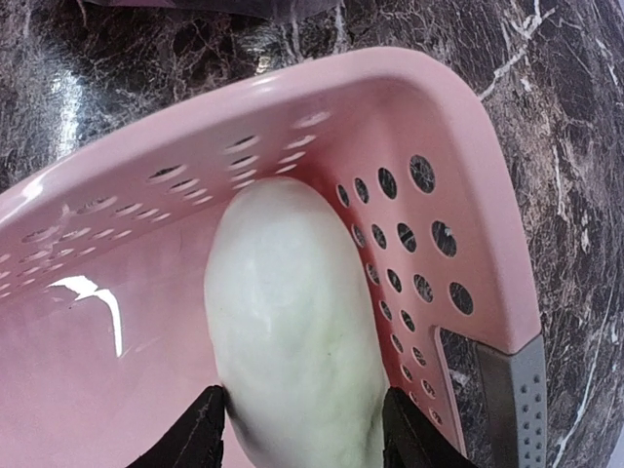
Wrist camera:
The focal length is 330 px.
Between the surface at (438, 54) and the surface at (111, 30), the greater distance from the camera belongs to the surface at (438, 54).
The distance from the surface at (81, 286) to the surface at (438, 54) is 0.195 meters.
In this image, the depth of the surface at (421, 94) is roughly 0.052 meters.
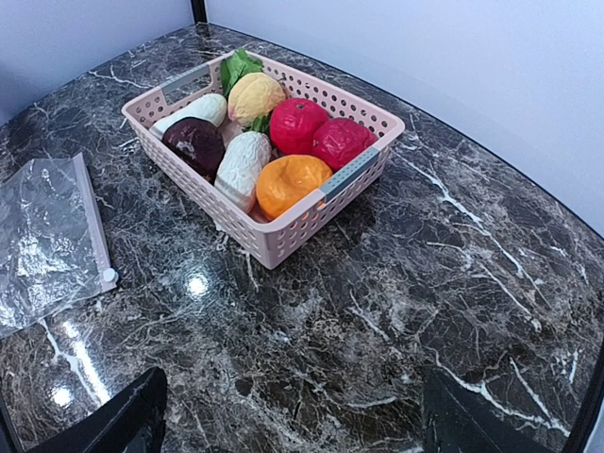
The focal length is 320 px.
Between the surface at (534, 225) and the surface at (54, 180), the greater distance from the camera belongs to the surface at (54, 180).
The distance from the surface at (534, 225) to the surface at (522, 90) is 0.196 meters.
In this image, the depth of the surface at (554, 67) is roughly 0.299 meters.
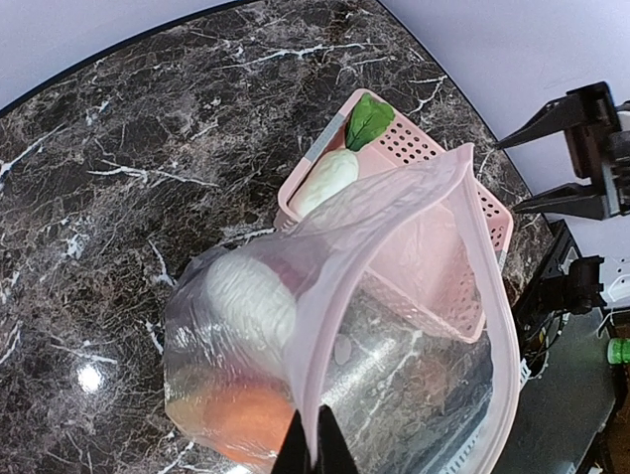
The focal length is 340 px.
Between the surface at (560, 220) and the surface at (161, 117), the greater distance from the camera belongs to the surface at (560, 220).
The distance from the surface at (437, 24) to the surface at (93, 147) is 0.681 meters.
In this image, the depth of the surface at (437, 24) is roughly 0.597 meters.
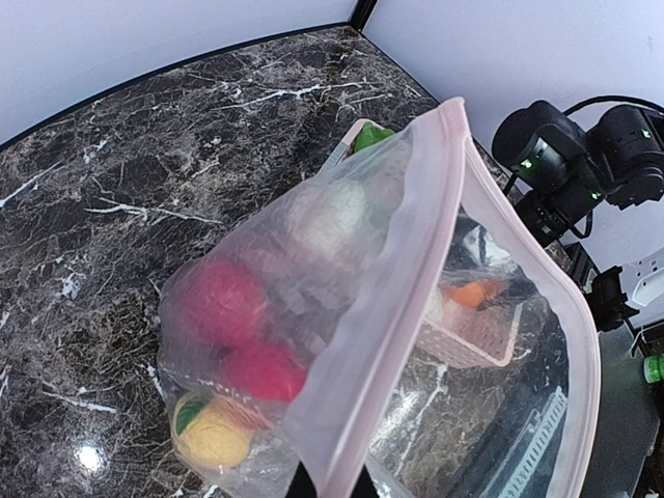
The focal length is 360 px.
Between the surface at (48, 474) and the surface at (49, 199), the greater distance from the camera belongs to the surface at (49, 199).
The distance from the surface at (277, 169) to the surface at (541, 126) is 0.327 meters.
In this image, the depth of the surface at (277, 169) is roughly 0.463 meters.
